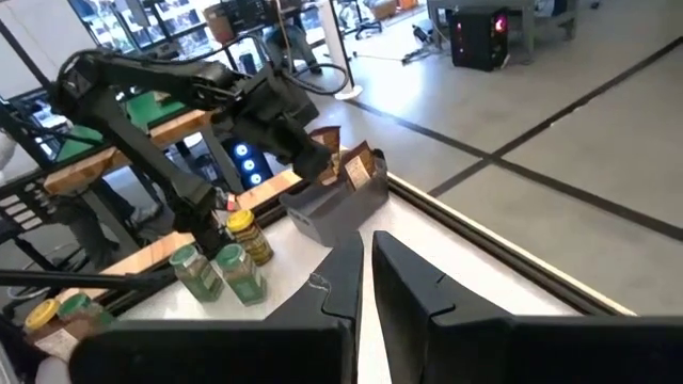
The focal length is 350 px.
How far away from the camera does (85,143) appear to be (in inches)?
64.83

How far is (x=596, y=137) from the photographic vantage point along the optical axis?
2.036 meters

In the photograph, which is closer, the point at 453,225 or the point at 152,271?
the point at 453,225

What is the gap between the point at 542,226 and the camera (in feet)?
5.285

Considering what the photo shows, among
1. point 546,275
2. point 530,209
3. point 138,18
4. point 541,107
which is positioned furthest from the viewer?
point 138,18

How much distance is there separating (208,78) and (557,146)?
2.177 meters

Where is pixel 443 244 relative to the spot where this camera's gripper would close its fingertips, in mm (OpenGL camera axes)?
(164, -74, -476)

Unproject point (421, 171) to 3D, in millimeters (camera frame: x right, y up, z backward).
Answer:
(528, 123, -2267)

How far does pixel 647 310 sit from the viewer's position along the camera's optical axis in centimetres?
118.3

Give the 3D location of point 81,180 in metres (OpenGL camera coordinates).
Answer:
(-1.131, 0.040, -1.508)

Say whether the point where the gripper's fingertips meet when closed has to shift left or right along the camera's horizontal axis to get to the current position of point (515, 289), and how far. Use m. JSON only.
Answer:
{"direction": "right", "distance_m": 0.236}

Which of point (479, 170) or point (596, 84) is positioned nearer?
point (479, 170)

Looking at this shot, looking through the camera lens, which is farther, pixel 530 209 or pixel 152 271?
pixel 530 209

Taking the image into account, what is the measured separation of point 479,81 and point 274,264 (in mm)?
3059

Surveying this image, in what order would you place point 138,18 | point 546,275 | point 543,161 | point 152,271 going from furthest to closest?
point 138,18 > point 543,161 > point 152,271 > point 546,275

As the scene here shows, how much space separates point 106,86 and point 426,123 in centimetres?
250.8

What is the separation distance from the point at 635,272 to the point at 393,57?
3627mm

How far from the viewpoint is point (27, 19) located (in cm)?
359.6

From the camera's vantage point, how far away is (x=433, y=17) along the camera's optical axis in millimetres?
4021

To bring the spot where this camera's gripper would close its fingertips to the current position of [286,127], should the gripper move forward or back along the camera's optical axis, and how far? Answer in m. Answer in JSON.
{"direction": "forward", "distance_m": 0.438}

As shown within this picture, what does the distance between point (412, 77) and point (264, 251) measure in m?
3.431

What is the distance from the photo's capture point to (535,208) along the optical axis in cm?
171.8

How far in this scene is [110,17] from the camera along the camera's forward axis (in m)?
3.673

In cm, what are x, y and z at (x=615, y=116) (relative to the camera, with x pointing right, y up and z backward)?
(171.0, 45.5, -213.7)

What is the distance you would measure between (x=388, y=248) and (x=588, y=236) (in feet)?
5.823

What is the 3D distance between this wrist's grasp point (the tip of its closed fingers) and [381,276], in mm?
19

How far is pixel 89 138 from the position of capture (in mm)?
1683
